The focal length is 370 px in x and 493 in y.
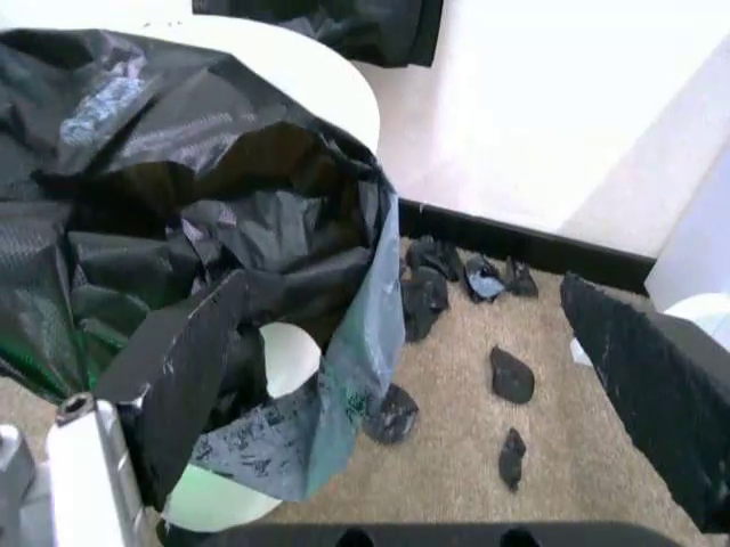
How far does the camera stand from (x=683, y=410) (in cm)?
7.6

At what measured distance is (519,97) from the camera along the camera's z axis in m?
0.489

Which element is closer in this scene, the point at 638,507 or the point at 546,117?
the point at 638,507

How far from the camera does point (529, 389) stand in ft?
1.535

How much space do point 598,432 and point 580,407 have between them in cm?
2.8

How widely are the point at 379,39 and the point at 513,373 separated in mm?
349

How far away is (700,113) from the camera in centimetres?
45.9

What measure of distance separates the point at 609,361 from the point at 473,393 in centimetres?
38.0

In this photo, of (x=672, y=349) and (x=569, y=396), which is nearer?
(x=672, y=349)

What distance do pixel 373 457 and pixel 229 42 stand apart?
34.0 centimetres

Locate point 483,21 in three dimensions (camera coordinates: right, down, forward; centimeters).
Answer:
(15.0, -23.6, 45.4)

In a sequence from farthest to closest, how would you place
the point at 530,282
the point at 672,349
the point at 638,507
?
the point at 530,282
the point at 638,507
the point at 672,349

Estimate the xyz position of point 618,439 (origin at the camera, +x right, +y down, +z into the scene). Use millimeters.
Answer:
(309, 146, 441)

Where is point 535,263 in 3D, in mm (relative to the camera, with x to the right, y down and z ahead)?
(285, -16, 604)

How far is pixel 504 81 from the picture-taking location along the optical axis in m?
0.482

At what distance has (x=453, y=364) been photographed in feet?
1.583

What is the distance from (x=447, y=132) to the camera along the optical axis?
52.9 cm

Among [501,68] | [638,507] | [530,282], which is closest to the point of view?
[638,507]

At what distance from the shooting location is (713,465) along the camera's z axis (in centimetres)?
7.0

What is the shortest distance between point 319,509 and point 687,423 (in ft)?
1.137

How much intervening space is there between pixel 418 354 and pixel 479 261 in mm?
177

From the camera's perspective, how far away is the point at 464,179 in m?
0.560

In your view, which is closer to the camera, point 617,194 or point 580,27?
point 580,27
